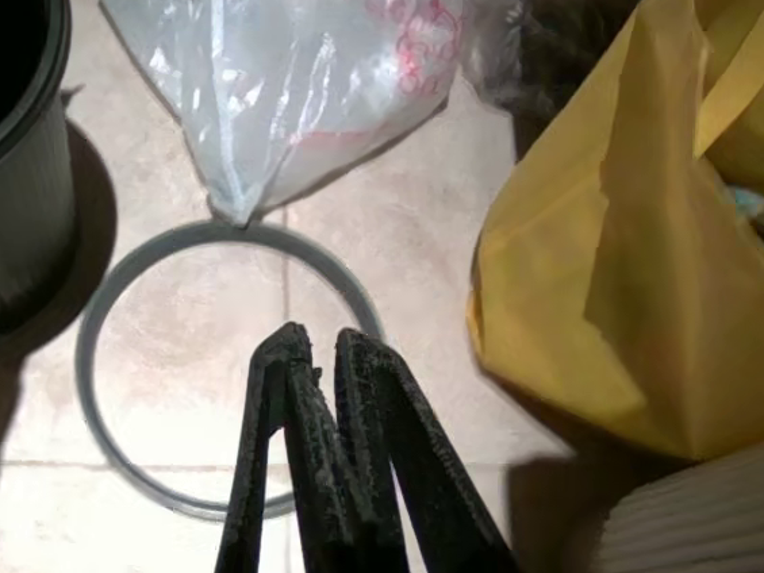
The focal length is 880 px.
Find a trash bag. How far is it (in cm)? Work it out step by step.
Location: (298, 11)
Edges: (137, 61), (515, 61)
Apparent size = 515 - 137 = 378 px
True size ~ 33.7 cm
Distance = focal length * true size / apparent size = 880 * 33.7 / 378 = 78.5 cm
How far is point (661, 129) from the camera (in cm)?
47.9
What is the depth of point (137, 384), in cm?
70.2
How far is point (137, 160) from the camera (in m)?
0.76
